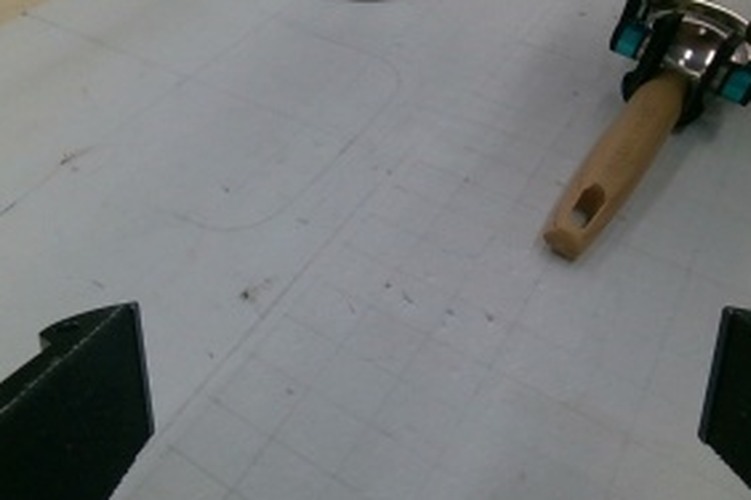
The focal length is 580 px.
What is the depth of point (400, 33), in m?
0.329
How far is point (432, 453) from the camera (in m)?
0.179
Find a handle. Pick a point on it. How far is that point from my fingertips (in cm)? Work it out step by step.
Where the fingertips would meet: pixel (417, 333), depth ≈ 11.4 cm
Handle: pixel (619, 158), depth ≈ 23.8 cm
Ahead = object depth - fingertip depth = 23.8 - 11.4 = 12.4 cm
Right of the fingertips ≈ 9.4 cm
Down from the fingertips ≈ -6.4 cm
Straight-line distance = sqrt(ahead^2 + right^2 + down^2) = sqrt(12.4^2 + 9.4^2 + (-6.4)^2) = 16.8 cm
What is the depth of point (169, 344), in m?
0.203
